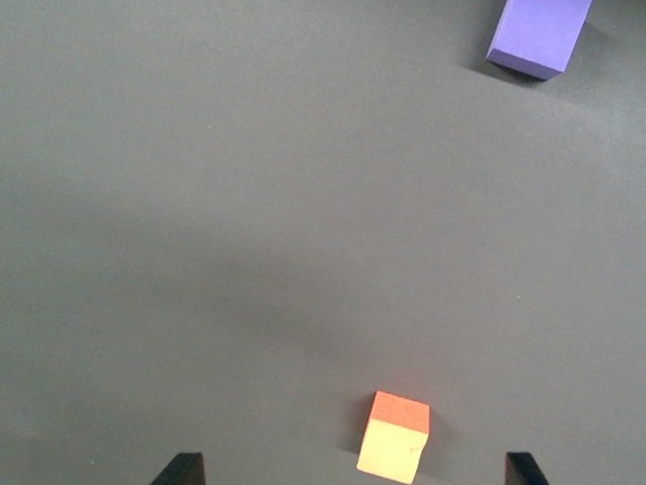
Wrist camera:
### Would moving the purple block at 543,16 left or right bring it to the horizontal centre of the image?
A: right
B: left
B

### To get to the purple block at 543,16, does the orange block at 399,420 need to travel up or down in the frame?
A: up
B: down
A

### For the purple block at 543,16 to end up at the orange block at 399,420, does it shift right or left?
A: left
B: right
A

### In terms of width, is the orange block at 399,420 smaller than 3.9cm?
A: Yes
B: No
B

